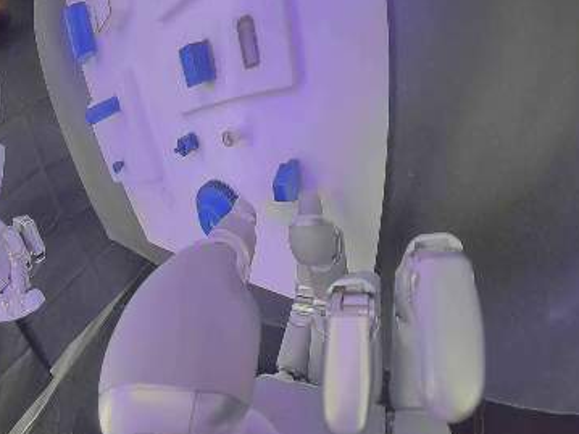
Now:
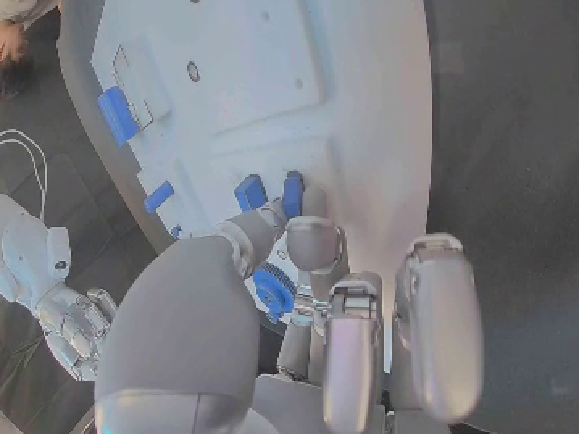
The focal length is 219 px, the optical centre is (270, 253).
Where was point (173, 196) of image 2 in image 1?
[118, 114]
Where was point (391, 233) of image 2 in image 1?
[348, 77]
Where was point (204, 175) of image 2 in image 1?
[152, 75]
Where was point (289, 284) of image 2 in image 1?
[233, 200]
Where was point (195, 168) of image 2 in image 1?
[145, 71]
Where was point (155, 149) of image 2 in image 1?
[109, 68]
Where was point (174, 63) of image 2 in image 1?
out of view
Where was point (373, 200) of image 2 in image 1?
[326, 39]
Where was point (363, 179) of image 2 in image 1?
[315, 16]
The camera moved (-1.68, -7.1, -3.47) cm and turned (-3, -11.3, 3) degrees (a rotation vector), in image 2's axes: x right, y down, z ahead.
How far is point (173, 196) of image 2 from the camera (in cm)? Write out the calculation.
Same point in image 1: (118, 114)
Lens distortion: too large to triangulate
Estimated depth ≈ 25.9 cm
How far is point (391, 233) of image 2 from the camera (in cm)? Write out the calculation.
Same point in image 1: (348, 77)
Lens distortion: too large to triangulate
Estimated depth ≈ 11.7 cm
